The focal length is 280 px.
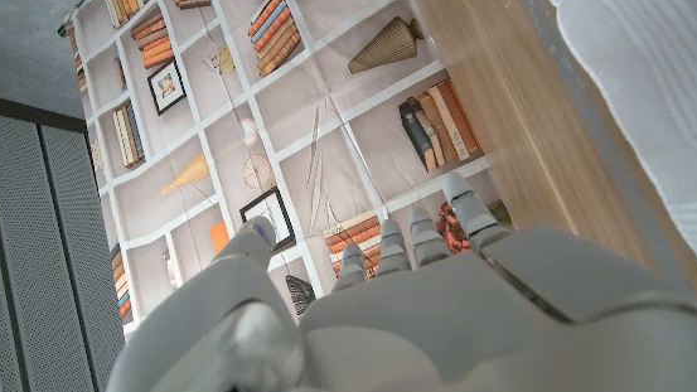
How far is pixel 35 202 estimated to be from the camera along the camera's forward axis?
1.061m

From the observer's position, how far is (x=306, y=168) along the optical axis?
0.526 metres

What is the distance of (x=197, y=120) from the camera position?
606 mm

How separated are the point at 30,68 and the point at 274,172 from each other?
4.251ft

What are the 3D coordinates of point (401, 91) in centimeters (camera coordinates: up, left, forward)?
(16.6, -8.9, 50.0)

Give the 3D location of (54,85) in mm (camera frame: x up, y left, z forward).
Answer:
(449, 1293, 1136)

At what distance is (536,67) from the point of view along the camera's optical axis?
25.3 cm

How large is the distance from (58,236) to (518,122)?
5.344ft

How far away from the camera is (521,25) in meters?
0.251

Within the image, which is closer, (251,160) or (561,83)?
(561,83)

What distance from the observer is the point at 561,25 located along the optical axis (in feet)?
0.661

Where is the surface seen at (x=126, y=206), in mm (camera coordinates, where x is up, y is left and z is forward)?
(-23, 544, 642)

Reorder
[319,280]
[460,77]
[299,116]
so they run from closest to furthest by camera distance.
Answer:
1. [460,77]
2. [319,280]
3. [299,116]

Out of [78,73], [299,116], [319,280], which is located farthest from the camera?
[78,73]

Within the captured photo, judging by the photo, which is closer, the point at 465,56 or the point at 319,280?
the point at 465,56

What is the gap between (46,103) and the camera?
1.193m

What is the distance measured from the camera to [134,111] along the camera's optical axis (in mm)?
665

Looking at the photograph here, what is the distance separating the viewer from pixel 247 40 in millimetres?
591

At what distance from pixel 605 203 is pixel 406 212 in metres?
0.266

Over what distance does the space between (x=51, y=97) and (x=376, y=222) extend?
5.343ft

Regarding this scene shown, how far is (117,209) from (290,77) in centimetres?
52.7

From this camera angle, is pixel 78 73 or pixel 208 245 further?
pixel 78 73

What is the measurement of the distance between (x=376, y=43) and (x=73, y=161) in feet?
5.151
